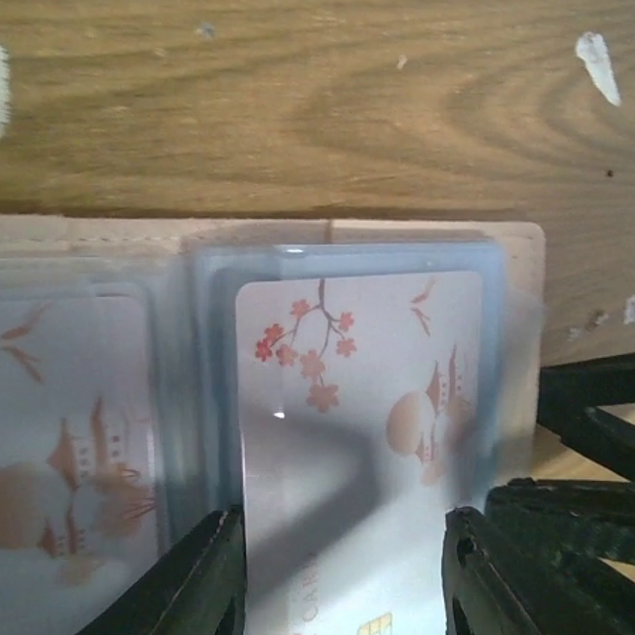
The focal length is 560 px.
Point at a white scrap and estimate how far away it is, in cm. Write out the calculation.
Position in the image: (591, 50)
Endpoints: (585, 32), (608, 101)
Size in pixels = sqrt((608 - 585)**2 + (101 - 32)**2) = 73 px
Real size ~ 1.8 cm
Depth = focal length * real size / size in pixels = 560 * 1.8 / 73 = 13.8 cm
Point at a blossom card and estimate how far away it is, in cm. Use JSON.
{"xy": [359, 368], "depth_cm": 10.1}
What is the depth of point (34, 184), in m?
0.078
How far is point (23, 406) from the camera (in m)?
0.078
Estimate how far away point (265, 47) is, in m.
0.092
